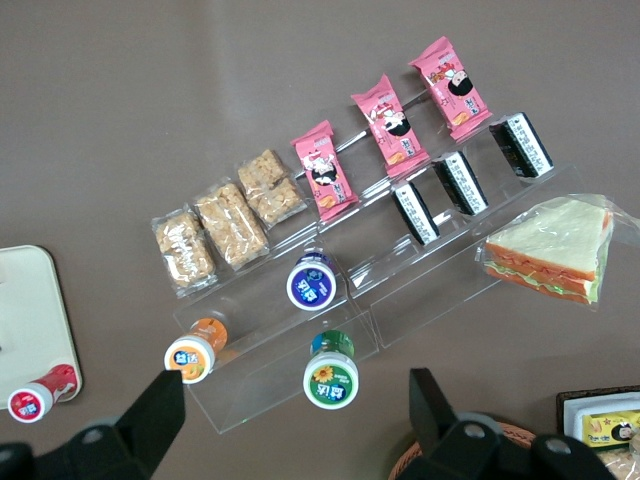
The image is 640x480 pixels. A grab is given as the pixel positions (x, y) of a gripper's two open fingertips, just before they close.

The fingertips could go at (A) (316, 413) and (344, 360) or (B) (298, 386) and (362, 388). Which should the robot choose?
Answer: B

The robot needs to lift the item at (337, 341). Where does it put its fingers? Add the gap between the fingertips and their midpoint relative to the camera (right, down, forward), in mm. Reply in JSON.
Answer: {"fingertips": [[296, 368], [366, 371]], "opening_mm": 75, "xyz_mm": [8, 138, 410]}

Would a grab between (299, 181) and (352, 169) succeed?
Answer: Yes

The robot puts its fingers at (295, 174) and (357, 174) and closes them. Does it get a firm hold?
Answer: Yes

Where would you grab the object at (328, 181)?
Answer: [[302, 181], [347, 163]]

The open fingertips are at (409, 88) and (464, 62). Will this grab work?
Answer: Yes

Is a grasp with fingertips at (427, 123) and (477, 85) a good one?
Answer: Yes

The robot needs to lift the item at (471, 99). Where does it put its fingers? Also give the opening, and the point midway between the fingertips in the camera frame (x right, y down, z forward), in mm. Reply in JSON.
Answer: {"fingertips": [[419, 113], [474, 75]], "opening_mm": 88, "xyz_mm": [168, -200, 525]}

